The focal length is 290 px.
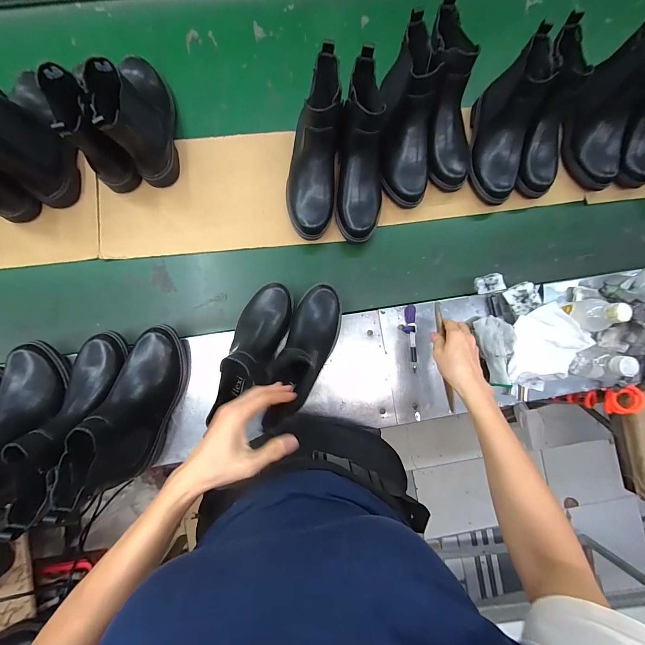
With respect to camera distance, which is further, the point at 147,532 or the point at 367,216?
the point at 367,216

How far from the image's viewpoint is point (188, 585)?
0.627ft

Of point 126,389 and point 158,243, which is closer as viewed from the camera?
point 126,389

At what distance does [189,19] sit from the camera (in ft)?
2.162

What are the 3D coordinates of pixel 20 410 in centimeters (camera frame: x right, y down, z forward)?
(-50.1, 14.6, 48.5)

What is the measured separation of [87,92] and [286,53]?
1.403 ft

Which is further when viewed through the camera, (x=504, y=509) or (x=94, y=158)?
(x=94, y=158)

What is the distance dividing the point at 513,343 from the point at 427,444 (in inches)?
37.40

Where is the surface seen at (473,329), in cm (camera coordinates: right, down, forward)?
(29.6, 1.4, 57.3)

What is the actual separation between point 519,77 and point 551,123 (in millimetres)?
116

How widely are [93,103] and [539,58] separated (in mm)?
779

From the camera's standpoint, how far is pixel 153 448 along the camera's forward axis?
0.521m

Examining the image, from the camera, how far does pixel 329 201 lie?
57.8 cm

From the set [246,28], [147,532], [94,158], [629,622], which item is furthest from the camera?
[246,28]

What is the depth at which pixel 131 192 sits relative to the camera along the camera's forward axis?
615mm

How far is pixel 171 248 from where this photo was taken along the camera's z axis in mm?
600

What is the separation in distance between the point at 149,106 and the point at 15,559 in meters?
0.917

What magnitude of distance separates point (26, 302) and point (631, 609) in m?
2.053

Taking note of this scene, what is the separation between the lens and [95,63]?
0.468 meters

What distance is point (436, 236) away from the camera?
0.638 m

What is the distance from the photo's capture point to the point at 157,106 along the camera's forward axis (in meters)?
0.573

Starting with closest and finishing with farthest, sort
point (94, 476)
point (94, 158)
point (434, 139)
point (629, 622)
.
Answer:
point (629, 622)
point (94, 476)
point (94, 158)
point (434, 139)

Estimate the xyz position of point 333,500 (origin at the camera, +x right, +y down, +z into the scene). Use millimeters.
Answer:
(12, 187, 306)
